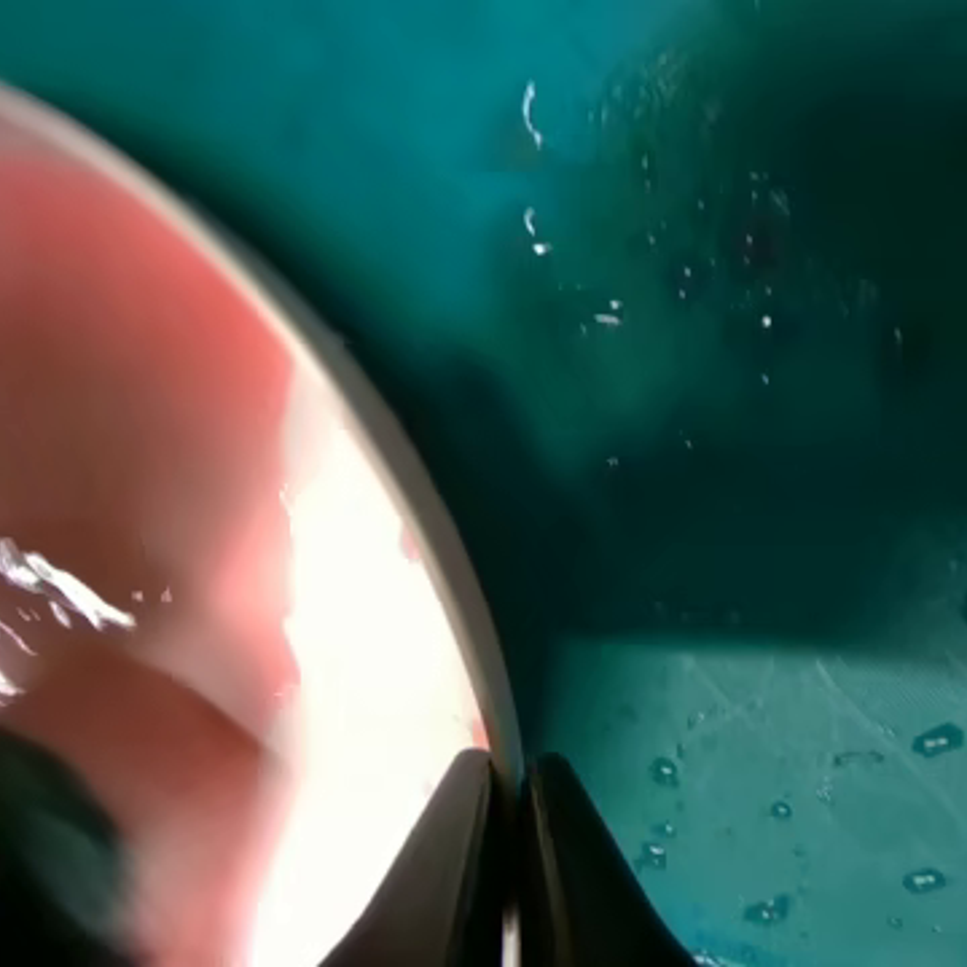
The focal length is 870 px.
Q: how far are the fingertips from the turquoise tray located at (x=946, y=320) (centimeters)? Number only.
7
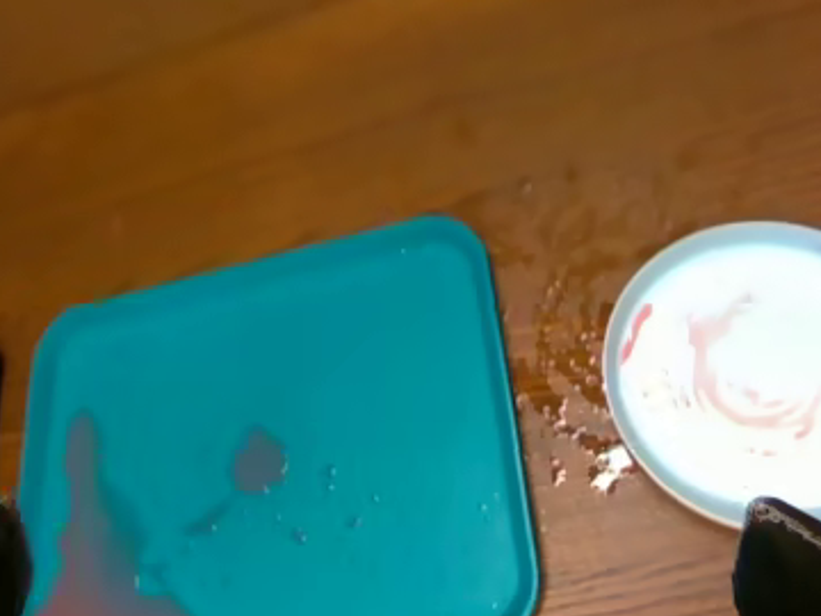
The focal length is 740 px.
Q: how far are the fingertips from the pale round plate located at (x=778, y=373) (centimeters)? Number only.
42
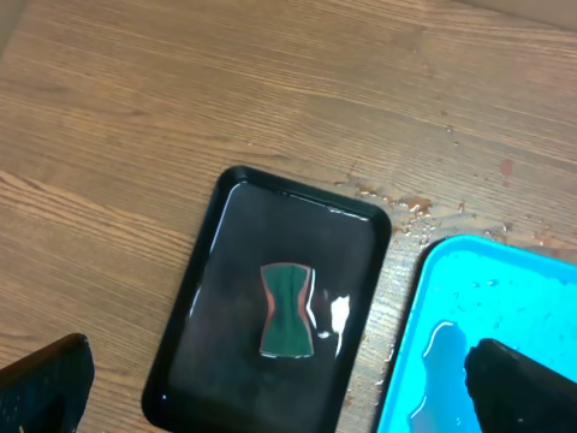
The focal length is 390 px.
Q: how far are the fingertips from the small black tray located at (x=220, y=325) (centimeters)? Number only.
34
